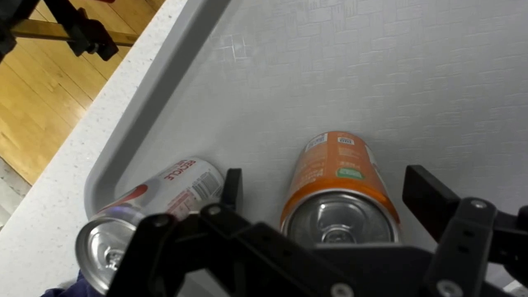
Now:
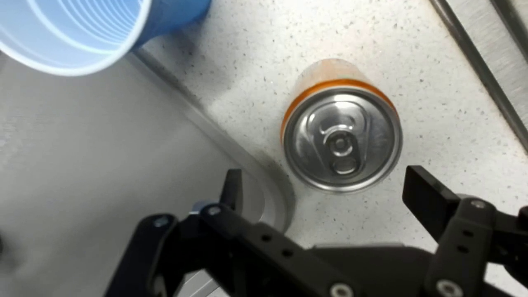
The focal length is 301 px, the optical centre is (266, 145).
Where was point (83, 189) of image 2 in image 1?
[373, 91]
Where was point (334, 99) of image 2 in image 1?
moved
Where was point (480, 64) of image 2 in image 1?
out of view
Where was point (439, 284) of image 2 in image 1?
on the gripper
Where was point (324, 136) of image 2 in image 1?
moved
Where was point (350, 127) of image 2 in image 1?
moved
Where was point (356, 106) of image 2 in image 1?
moved
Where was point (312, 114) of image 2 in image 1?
moved
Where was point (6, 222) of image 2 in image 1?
[241, 160]
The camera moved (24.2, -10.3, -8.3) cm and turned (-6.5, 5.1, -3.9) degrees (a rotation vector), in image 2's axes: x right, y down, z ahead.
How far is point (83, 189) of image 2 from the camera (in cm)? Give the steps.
Same point in image 1: (373, 91)
Lens distortion: small
Corrected for the turn = (373, 91) rotated by (6.5, -5.1, 3.9) degrees = (351, 63)
Parallax in x = 351 - 83 = 268 px
Pixels from centre = 351 - 266 = 85 px
Depth = (focal length × move right - pixels from centre × move ahead) / parallax = (301 × 24.2 - 85 × (-8.3)) / 268 = (7284.2 - (-705.5)) / 268 = 7989.7 / 268 = 29.8 cm
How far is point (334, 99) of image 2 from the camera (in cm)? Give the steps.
Same point in image 1: it moved, so can't triangulate
Estimated depth ≈ 13.1 cm
